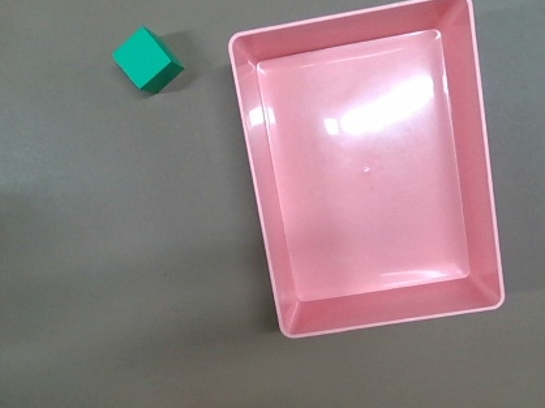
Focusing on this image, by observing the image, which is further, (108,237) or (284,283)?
(108,237)

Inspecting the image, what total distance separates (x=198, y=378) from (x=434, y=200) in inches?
15.10

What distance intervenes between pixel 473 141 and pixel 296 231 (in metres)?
0.233

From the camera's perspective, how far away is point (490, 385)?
24.21 inches

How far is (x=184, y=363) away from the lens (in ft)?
2.180

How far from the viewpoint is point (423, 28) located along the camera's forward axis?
0.568 metres

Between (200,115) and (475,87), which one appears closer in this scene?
(475,87)

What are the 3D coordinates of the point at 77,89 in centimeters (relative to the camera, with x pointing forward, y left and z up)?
(64.0, 23.4, 13.7)

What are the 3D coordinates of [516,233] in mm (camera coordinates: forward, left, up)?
(590, -297, -36)

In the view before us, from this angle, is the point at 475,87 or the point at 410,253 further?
the point at 410,253

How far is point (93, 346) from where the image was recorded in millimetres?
678

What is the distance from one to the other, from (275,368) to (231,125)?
12.37 inches

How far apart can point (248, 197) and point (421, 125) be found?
0.739 ft

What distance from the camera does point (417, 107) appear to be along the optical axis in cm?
59.0

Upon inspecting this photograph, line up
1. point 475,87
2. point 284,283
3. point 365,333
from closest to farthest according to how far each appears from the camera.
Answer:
point 475,87, point 284,283, point 365,333

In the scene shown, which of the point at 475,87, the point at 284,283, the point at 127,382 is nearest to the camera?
the point at 475,87

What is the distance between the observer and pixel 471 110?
1.703 feet

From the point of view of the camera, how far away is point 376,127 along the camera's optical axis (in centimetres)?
59.9

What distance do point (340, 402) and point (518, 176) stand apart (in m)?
0.363

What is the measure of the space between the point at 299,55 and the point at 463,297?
0.338 metres

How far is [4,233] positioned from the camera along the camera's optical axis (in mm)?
674

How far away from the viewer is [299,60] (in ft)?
1.976

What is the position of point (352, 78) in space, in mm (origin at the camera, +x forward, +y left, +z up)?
(597, -95, 146)
